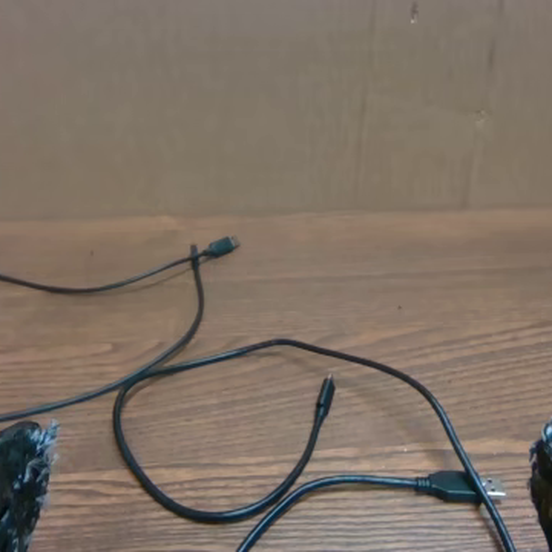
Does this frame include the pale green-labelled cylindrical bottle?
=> No.
